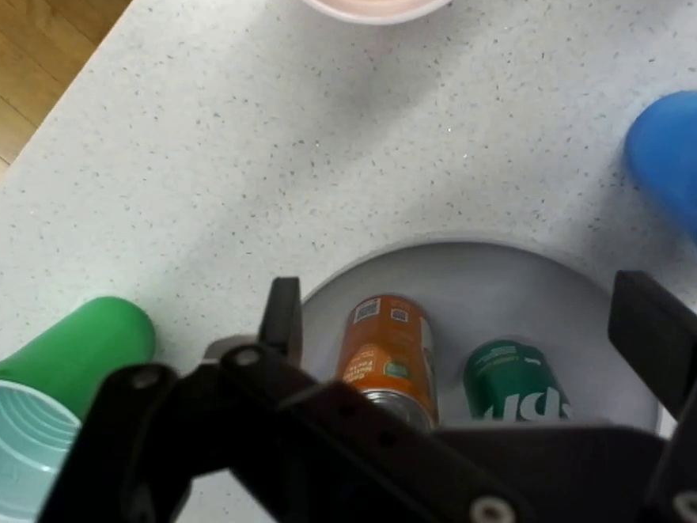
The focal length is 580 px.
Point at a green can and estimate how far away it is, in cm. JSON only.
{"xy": [516, 379], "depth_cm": 33.6}
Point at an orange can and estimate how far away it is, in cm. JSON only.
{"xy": [387, 345], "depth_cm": 31.0}
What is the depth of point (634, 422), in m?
0.39
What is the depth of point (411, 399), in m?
0.27
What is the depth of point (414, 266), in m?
0.36
